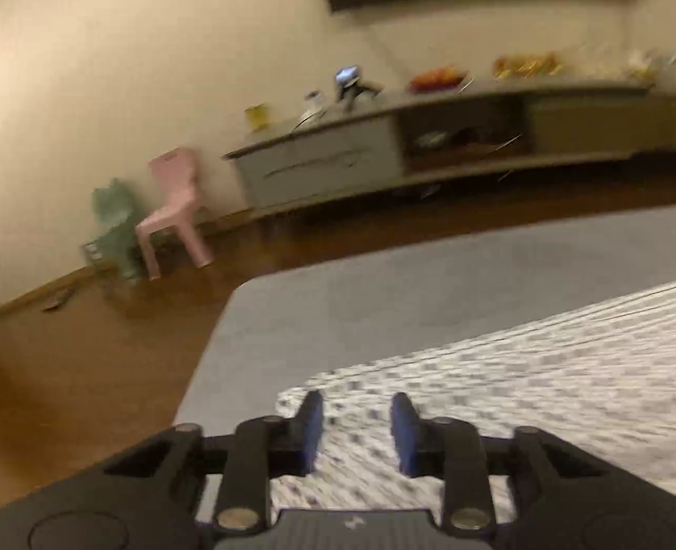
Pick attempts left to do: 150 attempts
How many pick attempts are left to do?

150 attempts.

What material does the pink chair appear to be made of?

The pink chair appears to be made of plastic.

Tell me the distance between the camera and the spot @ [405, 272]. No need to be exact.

0.4 meters

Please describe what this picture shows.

The picture shows a tilted, blurry view of a room from behind a two-fingered gripper, with a patterned cloth on a grey surface, two small chairs by the wall, and a long low cabinet with various items on top.

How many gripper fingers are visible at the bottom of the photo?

Two fingers.

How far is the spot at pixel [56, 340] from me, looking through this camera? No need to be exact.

1.7 meters

